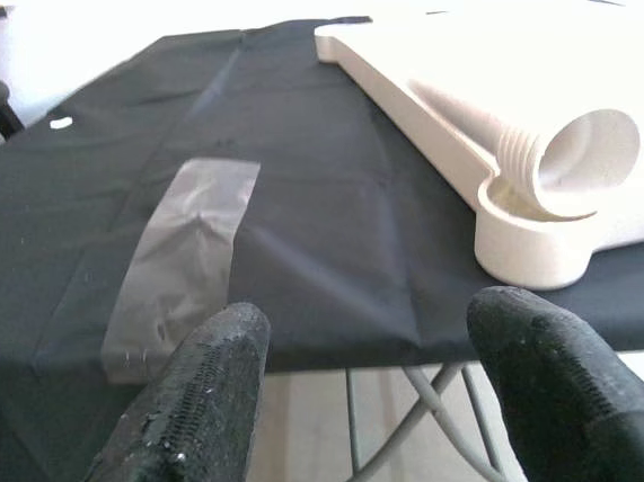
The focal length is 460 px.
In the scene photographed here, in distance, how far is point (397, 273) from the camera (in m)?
0.262

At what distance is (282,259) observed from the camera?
0.932 feet

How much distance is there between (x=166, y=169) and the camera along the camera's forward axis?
40.6 centimetres

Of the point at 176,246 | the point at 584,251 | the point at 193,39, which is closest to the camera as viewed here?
the point at 584,251

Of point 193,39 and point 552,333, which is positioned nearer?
point 552,333

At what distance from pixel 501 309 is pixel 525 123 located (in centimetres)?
14.3

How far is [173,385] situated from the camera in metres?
0.069

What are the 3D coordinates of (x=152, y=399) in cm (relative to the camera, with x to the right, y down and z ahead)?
(-2.4, 2.3, 6.7)

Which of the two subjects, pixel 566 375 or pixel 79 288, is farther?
pixel 79 288

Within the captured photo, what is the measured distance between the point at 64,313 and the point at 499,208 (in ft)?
0.818

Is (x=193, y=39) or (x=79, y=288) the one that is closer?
(x=79, y=288)

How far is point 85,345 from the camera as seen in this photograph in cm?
25.0

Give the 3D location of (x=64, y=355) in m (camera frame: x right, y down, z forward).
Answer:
(-0.137, 0.061, 0.250)

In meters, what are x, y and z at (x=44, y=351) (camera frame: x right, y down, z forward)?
(-0.149, 0.060, 0.252)

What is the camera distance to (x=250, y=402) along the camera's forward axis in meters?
0.085

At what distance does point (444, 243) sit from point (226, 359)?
220 mm

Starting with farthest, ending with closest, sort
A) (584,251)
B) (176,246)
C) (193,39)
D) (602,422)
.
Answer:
1. (193,39)
2. (176,246)
3. (584,251)
4. (602,422)

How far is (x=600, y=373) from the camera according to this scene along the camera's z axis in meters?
0.063

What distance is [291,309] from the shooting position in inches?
9.90

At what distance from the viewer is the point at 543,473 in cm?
7.0

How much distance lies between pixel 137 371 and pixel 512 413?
0.208m

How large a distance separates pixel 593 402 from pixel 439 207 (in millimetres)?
255

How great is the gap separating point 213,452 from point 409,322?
0.177 metres
